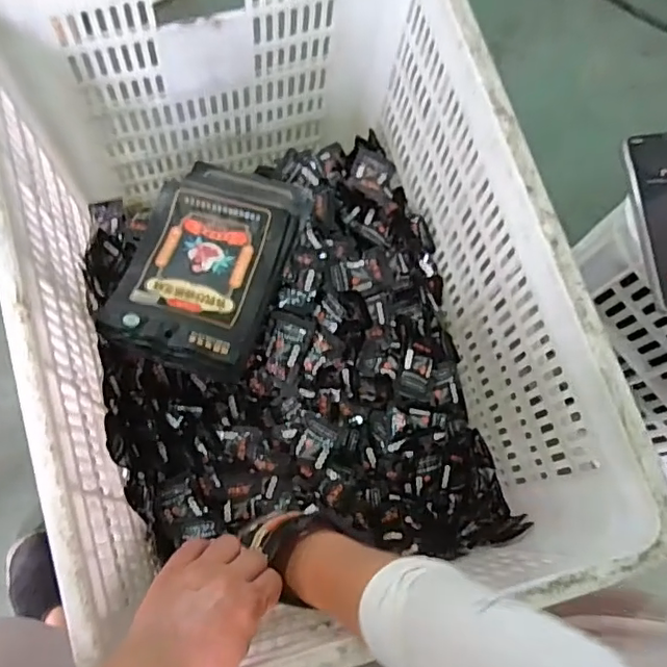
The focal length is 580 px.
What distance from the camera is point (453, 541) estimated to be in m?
0.617

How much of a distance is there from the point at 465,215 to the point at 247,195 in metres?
0.232

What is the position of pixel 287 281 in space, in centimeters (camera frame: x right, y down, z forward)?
(-5.2, -5.2, 63.9)

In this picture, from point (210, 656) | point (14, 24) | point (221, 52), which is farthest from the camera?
point (221, 52)

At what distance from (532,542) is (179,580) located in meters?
0.368

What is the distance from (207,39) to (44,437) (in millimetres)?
458

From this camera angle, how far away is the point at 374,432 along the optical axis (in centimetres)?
67.0

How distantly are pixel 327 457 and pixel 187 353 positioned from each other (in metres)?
0.184

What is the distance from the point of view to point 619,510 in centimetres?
45.0

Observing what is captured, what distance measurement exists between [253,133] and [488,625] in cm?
68.3

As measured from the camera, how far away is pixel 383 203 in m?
0.733

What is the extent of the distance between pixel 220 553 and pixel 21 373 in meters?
0.190

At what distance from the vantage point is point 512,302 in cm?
54.6

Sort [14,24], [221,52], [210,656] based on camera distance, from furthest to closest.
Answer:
[221,52]
[14,24]
[210,656]

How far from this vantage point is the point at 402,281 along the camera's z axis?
0.706m

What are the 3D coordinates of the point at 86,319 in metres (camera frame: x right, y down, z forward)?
(-0.255, -0.012, 0.583)

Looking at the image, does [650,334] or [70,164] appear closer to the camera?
[650,334]

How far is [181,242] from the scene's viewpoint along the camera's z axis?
621mm

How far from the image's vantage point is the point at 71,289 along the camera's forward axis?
0.568m

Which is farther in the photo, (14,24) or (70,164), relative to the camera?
(70,164)

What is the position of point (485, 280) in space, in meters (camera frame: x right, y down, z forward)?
(0.145, -0.047, 0.592)

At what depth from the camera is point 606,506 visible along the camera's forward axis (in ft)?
1.544

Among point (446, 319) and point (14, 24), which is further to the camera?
point (446, 319)
